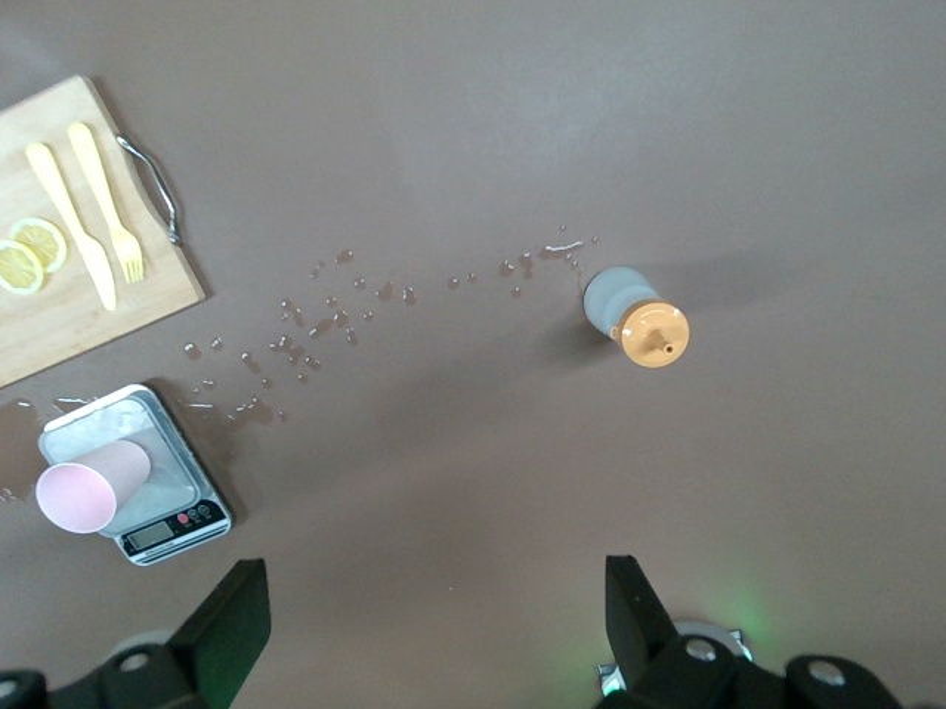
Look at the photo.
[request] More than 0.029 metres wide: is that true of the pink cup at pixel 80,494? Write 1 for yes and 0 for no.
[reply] 1
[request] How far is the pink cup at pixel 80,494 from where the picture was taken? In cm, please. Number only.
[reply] 54.9
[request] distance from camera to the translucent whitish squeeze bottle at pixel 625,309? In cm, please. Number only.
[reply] 47.4
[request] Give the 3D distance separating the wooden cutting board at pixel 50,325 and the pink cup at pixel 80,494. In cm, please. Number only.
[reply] 19.8
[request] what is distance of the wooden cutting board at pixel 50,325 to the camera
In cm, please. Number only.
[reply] 61.8
